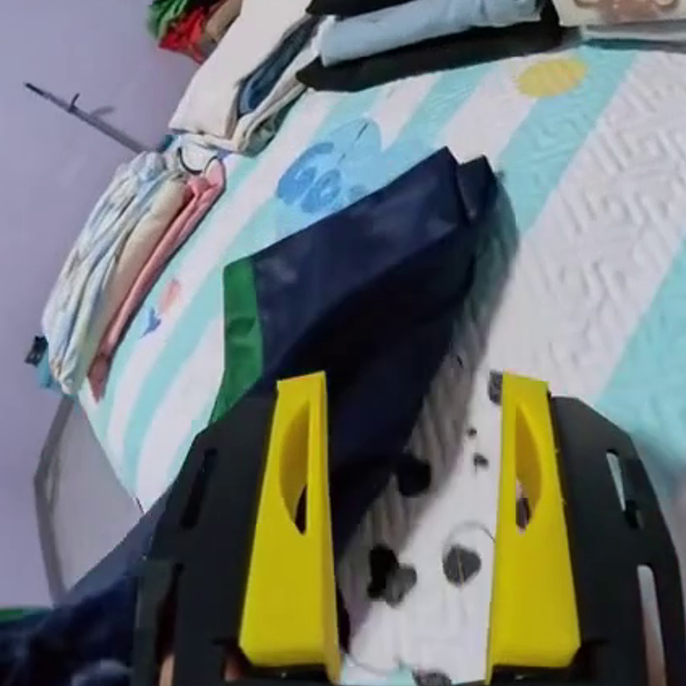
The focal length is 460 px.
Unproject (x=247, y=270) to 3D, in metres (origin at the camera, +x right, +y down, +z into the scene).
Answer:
(-0.084, -0.064, 0.398)

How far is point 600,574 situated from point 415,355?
189mm

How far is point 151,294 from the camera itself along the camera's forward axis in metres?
0.580

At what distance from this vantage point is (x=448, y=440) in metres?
0.245

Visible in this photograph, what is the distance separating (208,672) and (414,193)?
30.0cm

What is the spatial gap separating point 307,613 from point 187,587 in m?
0.021

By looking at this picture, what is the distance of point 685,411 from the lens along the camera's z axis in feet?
0.554

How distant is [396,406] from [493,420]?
56 millimetres

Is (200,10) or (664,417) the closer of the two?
(664,417)

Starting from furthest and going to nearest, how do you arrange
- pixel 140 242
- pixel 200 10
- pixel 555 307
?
pixel 200 10 > pixel 140 242 > pixel 555 307

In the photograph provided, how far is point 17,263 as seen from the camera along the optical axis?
2038 mm

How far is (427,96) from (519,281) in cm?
23.9

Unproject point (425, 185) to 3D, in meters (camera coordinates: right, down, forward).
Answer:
(0.054, -0.108, 0.302)

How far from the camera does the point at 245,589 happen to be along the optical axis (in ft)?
0.218

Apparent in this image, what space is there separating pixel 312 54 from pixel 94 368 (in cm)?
50.7

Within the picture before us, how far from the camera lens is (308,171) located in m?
0.468

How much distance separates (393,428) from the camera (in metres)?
0.239

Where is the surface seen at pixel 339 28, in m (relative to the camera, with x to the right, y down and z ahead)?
(-0.014, -0.359, 0.463)

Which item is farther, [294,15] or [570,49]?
[294,15]

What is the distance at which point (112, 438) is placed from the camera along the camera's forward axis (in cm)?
55.4

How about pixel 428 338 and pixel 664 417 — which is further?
pixel 428 338

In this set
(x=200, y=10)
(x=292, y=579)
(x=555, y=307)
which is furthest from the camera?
(x=200, y=10)

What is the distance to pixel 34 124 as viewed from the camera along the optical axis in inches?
72.25
